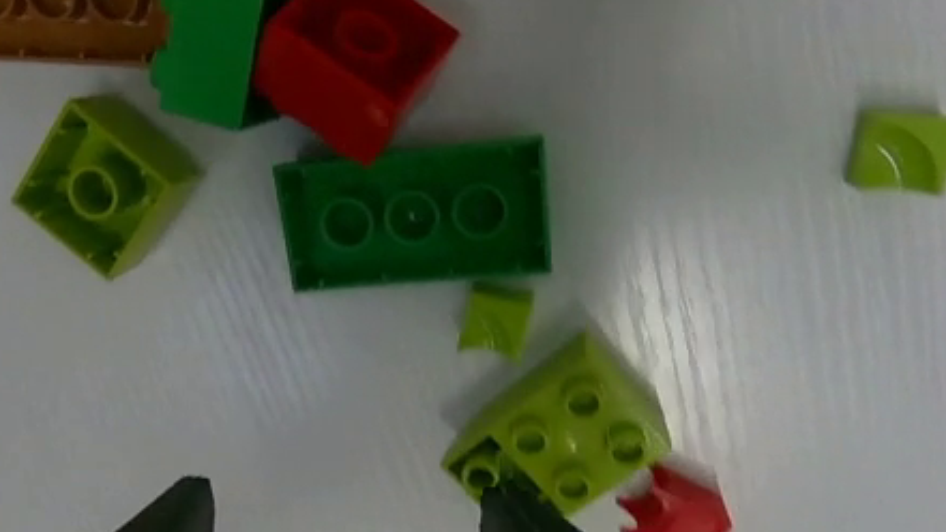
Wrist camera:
If the yellow-green brick at pixel (x=560, y=421) had been mistakenly moved to exactly where the red brick at pixel (x=357, y=52) is, which way would it need to go back in the image, left or right?
=> Right
If I put my fingers on the right side of the yellow-green brick at pixel (x=560, y=421), from the camera's view, are they between the yellow-green brick at pixel (x=560, y=421) and the red brick at pixel (x=357, y=52)?
=> No
